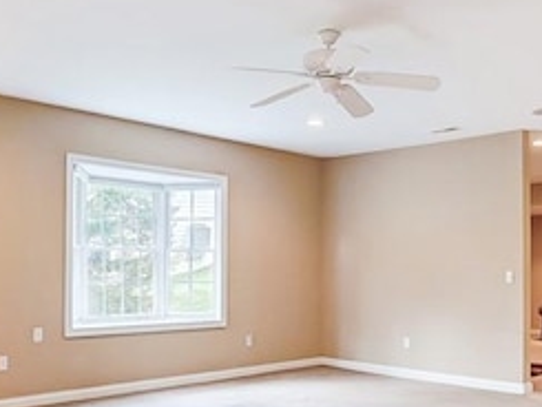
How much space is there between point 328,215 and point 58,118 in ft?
11.3

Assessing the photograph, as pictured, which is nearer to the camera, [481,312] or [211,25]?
[211,25]

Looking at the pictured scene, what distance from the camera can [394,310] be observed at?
22.2 ft

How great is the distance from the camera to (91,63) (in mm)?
4278

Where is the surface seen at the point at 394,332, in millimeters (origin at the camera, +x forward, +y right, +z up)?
(6756, 1418, -1497)

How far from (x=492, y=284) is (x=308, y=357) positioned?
246 cm

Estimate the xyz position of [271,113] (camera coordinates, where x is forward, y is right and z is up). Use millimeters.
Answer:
(5496, 6, 771)

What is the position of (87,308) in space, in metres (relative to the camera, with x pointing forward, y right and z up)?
(5.65, -1.72, -1.01)

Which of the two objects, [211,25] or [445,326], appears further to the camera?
[445,326]

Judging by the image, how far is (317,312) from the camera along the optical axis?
294 inches

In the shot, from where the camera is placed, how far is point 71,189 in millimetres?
5475

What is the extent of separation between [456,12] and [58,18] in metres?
2.21

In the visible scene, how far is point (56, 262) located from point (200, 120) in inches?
72.4

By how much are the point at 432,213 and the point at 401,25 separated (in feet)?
11.1

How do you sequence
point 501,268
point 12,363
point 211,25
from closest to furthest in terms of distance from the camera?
1. point 211,25
2. point 12,363
3. point 501,268

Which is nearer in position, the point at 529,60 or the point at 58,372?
the point at 529,60

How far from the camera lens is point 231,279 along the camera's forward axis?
6.56m

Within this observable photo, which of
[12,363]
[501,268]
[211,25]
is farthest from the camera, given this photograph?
[501,268]

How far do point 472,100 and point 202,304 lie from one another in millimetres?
3396

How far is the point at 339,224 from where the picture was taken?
7444 mm

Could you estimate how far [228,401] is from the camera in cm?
527

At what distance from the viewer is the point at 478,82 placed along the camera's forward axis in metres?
4.58

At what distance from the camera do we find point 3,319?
4962mm
